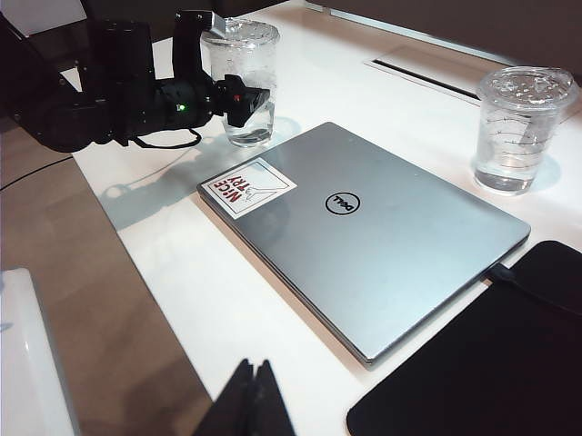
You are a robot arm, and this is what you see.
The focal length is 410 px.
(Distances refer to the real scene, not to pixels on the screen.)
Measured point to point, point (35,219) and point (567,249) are 189.0 centimetres apart.
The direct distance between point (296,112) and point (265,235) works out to 32.0 centimetres.
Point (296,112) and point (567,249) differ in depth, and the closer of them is point (567,249).
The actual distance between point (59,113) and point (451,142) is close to 48.4 centimetres.
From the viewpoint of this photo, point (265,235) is 45.8 centimetres away.
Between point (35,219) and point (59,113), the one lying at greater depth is point (35,219).
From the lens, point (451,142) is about 58.8 centimetres away.
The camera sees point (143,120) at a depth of 44.5 centimetres.
